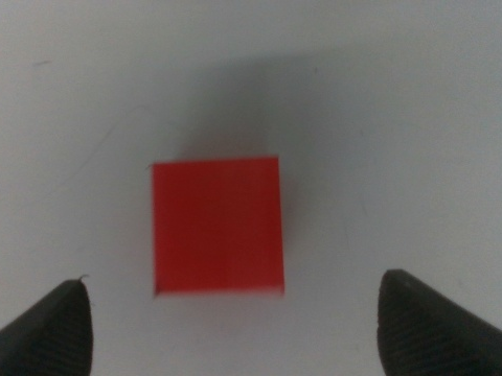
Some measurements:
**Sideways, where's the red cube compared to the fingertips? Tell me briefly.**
Should be 0.2 in to the left.

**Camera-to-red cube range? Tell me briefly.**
Estimated at 7.2 in.

